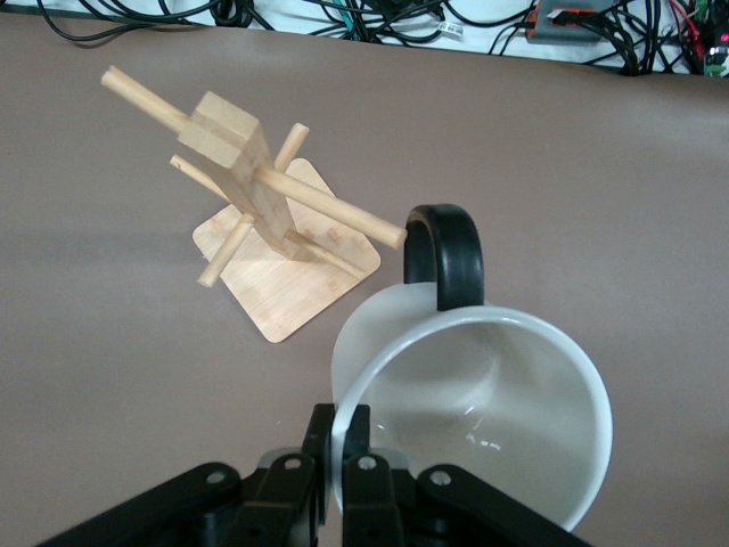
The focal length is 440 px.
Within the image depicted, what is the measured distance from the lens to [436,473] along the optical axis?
11.1 centimetres

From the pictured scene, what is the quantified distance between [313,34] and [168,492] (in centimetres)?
56.7

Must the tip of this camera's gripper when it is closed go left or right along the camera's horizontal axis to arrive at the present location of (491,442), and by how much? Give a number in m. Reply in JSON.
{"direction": "right", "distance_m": 0.065}

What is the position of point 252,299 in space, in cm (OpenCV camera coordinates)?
(-13.1, 2.4, 50.0)

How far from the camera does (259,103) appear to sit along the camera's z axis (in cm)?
52.8

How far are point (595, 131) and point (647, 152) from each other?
0.075m

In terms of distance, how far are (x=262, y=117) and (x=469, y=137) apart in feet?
0.836

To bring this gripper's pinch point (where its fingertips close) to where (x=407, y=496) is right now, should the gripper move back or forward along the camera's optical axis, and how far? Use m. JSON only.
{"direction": "back", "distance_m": 0.053}

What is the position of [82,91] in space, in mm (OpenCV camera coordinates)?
(-332, -217, 509)

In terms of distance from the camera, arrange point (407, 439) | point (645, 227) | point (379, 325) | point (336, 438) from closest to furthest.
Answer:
1. point (336, 438)
2. point (379, 325)
3. point (407, 439)
4. point (645, 227)

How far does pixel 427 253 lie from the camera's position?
0.181 meters

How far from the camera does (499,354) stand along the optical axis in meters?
0.196

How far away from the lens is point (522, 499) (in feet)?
0.552

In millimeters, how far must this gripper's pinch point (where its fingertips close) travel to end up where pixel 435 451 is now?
64

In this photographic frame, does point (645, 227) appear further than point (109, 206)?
Yes

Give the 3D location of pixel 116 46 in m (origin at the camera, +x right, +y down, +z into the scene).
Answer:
(-0.297, -0.274, 0.517)

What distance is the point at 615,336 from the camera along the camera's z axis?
21.45 inches

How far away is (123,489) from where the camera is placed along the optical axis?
0.477 m

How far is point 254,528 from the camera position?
86mm

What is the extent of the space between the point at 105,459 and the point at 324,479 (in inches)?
18.30

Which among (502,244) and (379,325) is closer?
(379,325)

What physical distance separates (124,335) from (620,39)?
716 mm

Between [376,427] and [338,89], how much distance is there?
0.446 metres

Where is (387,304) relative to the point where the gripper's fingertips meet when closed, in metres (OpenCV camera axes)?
(0.019, -0.051, 0.023)

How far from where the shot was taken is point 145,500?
10.1cm

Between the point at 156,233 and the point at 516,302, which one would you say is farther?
the point at 516,302

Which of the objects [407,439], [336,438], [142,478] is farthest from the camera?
[142,478]
